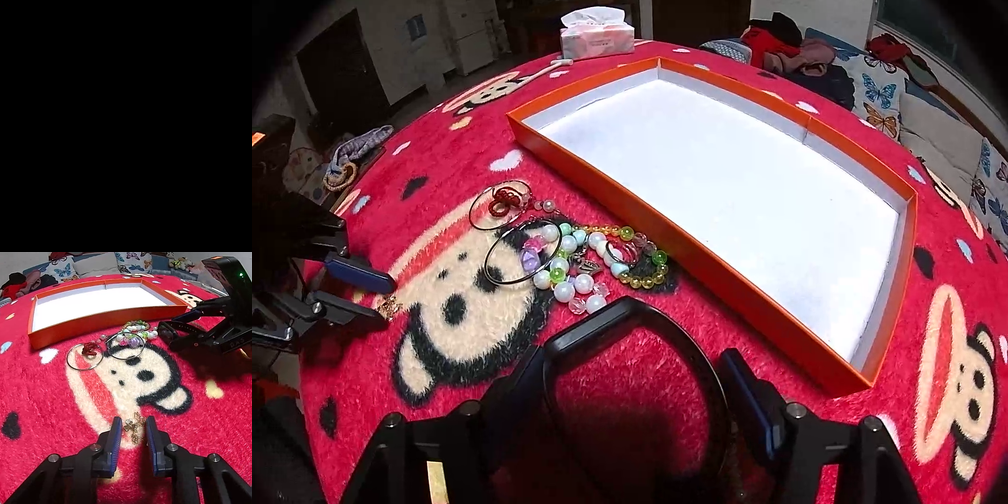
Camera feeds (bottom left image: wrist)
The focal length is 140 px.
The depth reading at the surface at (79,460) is 6.2 cm.
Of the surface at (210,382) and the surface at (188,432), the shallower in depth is the surface at (188,432).
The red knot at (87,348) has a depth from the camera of 17.2 cm.
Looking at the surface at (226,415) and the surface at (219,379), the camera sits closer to the surface at (226,415).
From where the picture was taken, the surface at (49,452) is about 10.4 cm away.
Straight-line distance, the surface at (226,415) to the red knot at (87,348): 19.3 cm.
